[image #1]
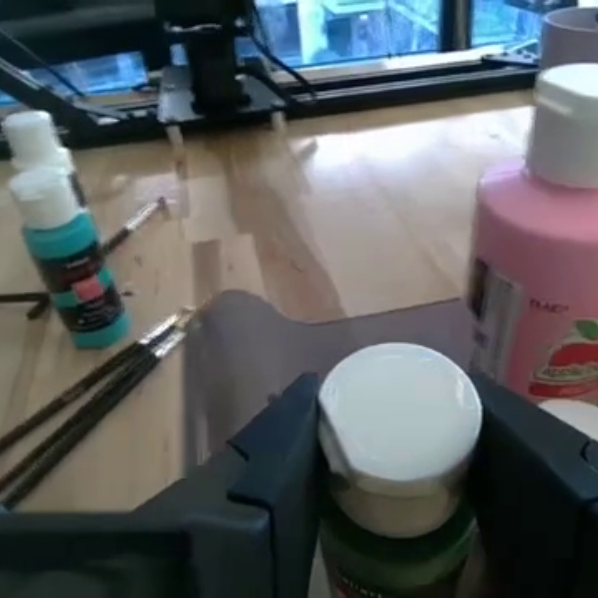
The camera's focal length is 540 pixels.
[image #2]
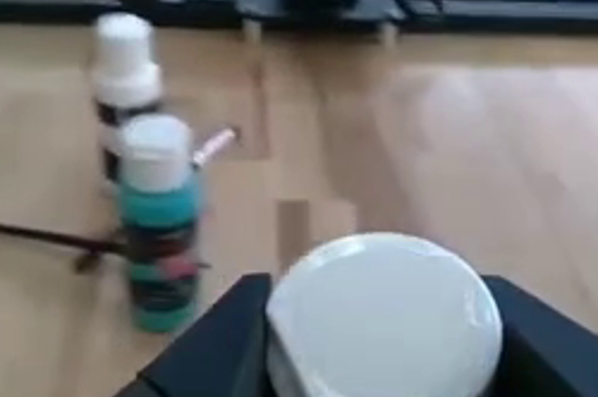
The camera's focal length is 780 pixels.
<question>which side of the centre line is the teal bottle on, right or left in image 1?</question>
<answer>left</answer>
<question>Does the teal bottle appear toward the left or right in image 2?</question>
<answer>left</answer>
